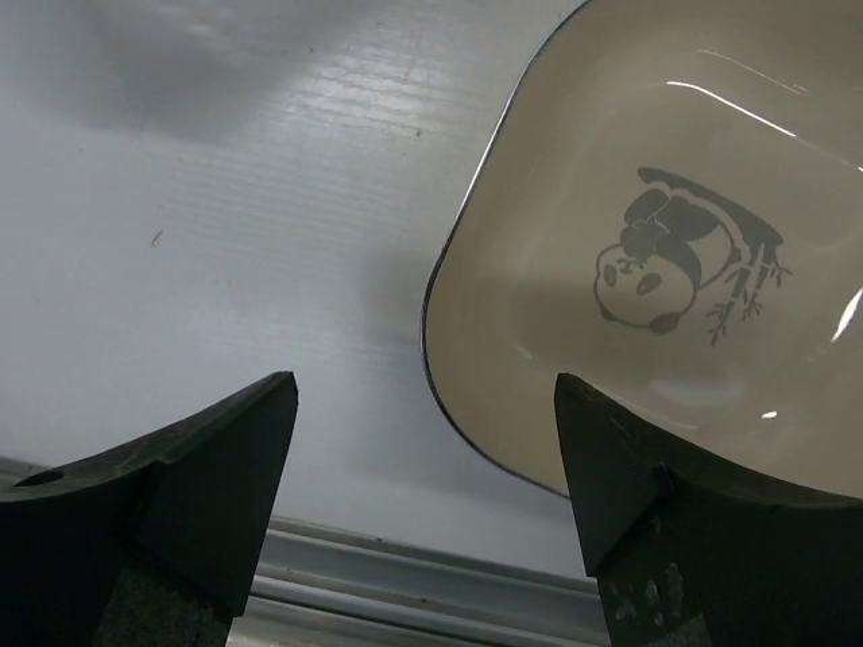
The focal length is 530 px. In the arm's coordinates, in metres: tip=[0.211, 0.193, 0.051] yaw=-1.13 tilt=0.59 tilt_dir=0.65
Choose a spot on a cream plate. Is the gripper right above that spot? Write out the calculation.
Cream plate: pixel (674, 270)
Going straight down, the gripper lands at: (442, 343)
Offset right in the image: about 0.074 m
Offset up in the image: about 0.028 m
Image right, in the arm's axes = (cos(yaw), sin(yaw)) = (cos(-1.13), sin(-1.13)) = (0.427, -0.904)
Image up, in the arm's axes = (-sin(yaw), cos(yaw)) = (0.904, 0.427)
Move = offset right * image right + offset up * image up = 0.074 * (0.427, -0.904) + 0.028 * (0.904, 0.427) = (0.057, -0.055) m
New position = tip + move = (0.211, 0.193) + (0.057, -0.055) = (0.268, 0.138) m
Length of the move = sqrt(0.057^2 + (-0.055)^2) = 0.079 m
Lined up (within 0.02 m)? 0.079 >= 0.02, so no
